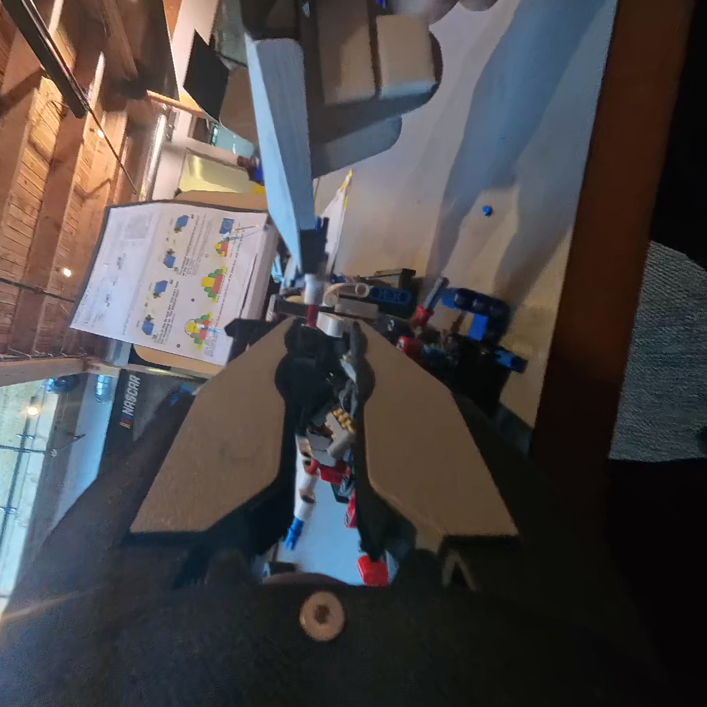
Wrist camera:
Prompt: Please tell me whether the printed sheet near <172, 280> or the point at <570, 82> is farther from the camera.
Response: printed sheet near <172, 280>

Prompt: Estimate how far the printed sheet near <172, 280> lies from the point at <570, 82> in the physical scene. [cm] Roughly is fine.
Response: 68

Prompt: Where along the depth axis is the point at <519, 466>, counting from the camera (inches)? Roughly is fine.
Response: 3

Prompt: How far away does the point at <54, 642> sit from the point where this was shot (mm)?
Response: 47

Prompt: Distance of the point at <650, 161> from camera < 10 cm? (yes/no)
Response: No.

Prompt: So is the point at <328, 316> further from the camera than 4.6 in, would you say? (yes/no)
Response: Yes.

